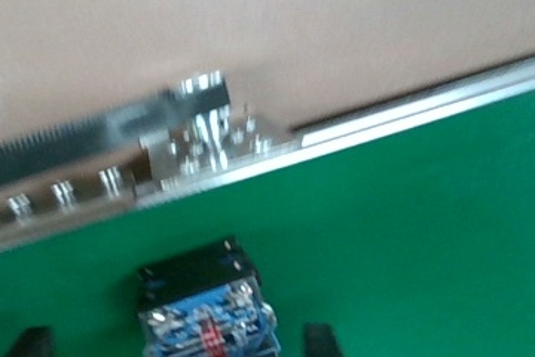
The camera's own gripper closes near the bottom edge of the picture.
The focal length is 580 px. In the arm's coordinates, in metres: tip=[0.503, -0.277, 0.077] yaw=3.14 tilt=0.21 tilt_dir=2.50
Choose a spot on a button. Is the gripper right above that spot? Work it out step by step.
Button: at (213, 341)
Spot straight below the gripper: (179, 349)
Offset right in the image ≈ 0.009 m
Offset up in the image ≈ 0.004 m
Image right, in the arm's axes = (cos(yaw), sin(yaw)) = (cos(3.14), sin(3.14)) = (-1.000, 0.002)
Image up, in the arm's axes = (-sin(yaw), cos(yaw)) = (-0.002, -1.000)
Move = offset right × image right + offset up × image up = 0.009 × (-1.000, 0.002) + 0.004 × (-0.002, -1.000) = (-0.009, -0.004) m
Goal = tip + move = (0.503, -0.277) + (-0.009, -0.004) = (0.494, -0.281) m
Length of the move = √((-0.009)² + (-0.004)²) = 0.010 m
Lined up (within 0.02 m)? 0.010 < 0.02, so yes
